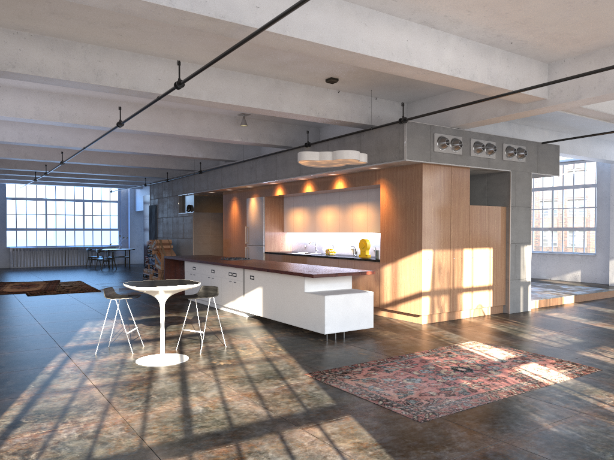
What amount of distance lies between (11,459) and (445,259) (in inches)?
277

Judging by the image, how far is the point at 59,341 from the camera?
7.58m

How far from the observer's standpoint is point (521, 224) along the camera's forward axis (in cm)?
1028

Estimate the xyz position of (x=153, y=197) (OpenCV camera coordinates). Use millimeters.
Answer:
(-6431, -1592, 19350)

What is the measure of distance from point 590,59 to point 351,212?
18.2 feet

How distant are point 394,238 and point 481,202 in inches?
92.0

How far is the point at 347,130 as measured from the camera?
11.5 metres

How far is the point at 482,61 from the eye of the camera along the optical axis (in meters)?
6.77

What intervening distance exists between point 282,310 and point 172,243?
401 inches

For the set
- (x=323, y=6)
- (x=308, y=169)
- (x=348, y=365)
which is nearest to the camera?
(x=323, y=6)

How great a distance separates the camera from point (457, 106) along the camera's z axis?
7.46 meters

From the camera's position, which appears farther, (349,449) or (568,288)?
(568,288)

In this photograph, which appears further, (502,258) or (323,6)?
(502,258)

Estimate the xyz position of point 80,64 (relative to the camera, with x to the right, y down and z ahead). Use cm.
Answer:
(-315, -224, 671)

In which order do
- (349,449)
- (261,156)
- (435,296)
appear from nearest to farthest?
(349,449) < (435,296) < (261,156)

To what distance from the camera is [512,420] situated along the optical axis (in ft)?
14.5

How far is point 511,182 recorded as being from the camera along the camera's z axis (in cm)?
1007

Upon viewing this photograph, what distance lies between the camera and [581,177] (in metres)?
16.2

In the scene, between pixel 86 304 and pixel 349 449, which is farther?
pixel 86 304

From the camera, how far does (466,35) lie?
21.3 ft

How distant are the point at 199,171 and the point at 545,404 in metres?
12.5

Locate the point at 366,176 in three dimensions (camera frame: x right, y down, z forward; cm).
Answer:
(69, -123, 1009)

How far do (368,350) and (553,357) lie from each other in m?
2.30
